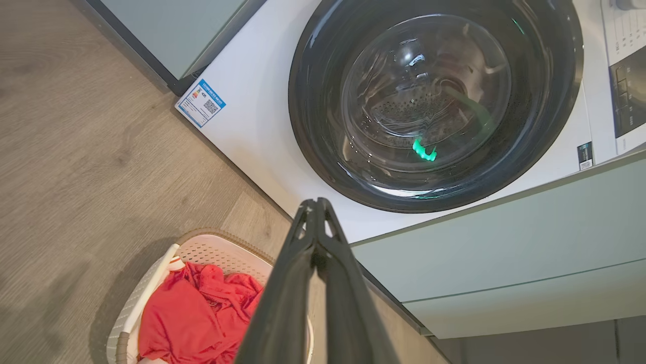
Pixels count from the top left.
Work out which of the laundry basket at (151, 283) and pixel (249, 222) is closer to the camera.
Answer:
The laundry basket at (151, 283).
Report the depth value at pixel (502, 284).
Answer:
0.826 m.
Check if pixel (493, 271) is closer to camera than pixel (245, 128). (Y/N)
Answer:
N.
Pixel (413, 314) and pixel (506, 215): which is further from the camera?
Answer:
Pixel (413, 314).
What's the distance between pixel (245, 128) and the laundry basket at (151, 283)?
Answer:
0.370 m.
